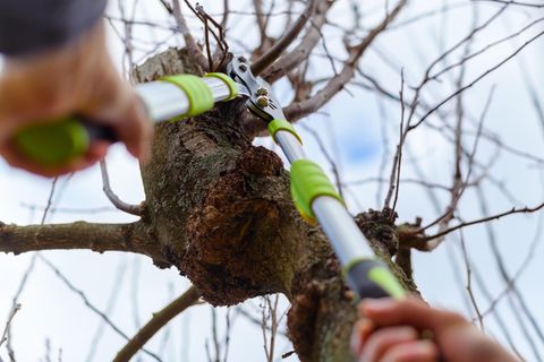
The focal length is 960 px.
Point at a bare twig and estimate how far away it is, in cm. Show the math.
Position in the image: (113, 196)
Endpoints: (100, 162), (136, 215)
Span in the image = √((136 - 100)² + (215 - 162)²) = 64 px
Physical span ≈ 11.0 cm
Distance = focal length · physical span / span in the image = 960 · 11.0 / 64 = 165.0 cm
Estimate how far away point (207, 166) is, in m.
1.39
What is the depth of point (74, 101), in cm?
79.7
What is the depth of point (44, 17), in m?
0.76
